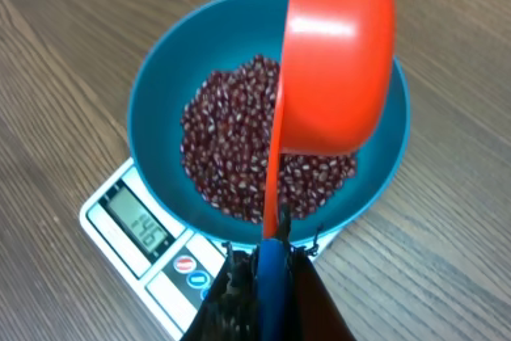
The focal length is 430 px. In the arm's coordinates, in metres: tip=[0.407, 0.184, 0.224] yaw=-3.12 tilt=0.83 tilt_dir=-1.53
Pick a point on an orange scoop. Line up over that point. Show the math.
Orange scoop: pixel (330, 47)
Spot straight below the gripper: (286, 293)
Offset right in the picture ≈ 0.013 m
Offset up in the picture ≈ 0.056 m
Picture right, in the arm's axes = (cos(yaw), sin(yaw)) = (cos(-3.12), sin(-3.12)) = (-1.000, -0.022)
Picture up, in the arm's axes = (-sin(yaw), cos(yaw)) = (0.022, -1.000)
Move = offset right × picture right + offset up × picture up = 0.013 × (-1.000, -0.022) + 0.056 × (0.022, -1.000) = (-0.012, -0.056) m
Target = tip + move = (0.407, 0.184) + (-0.012, -0.056) = (0.395, 0.128) m
Distance to move = √((-0.012)² + (-0.056)²) = 0.057 m
Lined up to begin with (within 0.02 m)? 0.057 ≥ 0.02, so no
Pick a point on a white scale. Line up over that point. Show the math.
White scale: pixel (138, 231)
Spot straight below the gripper: (286, 293)
Offset right in the picture ≈ -0.109 m
Offset up in the picture ≈ 0.041 m
Picture right, in the arm's axes = (cos(yaw), sin(yaw)) = (cos(-3.12), sin(-3.12)) = (-1.000, -0.022)
Picture up, in the arm's axes = (-sin(yaw), cos(yaw)) = (0.022, -1.000)
Move = offset right × picture right + offset up × picture up = -0.109 × (-1.000, -0.022) + 0.041 × (0.022, -1.000) = (0.110, -0.039) m
Target = tip + move = (0.407, 0.184) + (0.110, -0.039) = (0.517, 0.145) m
Distance to move = √(0.110² + (-0.039)²) = 0.117 m
Lined up to begin with (within 0.02 m)? 0.117 ≥ 0.02, so no
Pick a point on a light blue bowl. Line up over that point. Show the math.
Light blue bowl: pixel (160, 108)
Spot straight below the gripper: (286, 293)
Offset right in the picture ≈ -0.085 m
Offset up in the picture ≈ 0.113 m
Picture right, in the arm's axes = (cos(yaw), sin(yaw)) = (cos(-3.12), sin(-3.12)) = (-1.000, -0.022)
Picture up, in the arm's axes = (-sin(yaw), cos(yaw)) = (0.022, -1.000)
Move = offset right × picture right + offset up × picture up = -0.085 × (-1.000, -0.022) + 0.113 × (0.022, -1.000) = (0.087, -0.111) m
Target = tip + move = (0.407, 0.184) + (0.087, -0.111) = (0.494, 0.073) m
Distance to move = √(0.087² + (-0.111)²) = 0.141 m
Lined up to begin with (within 0.02 m)? 0.141 ≥ 0.02, so no
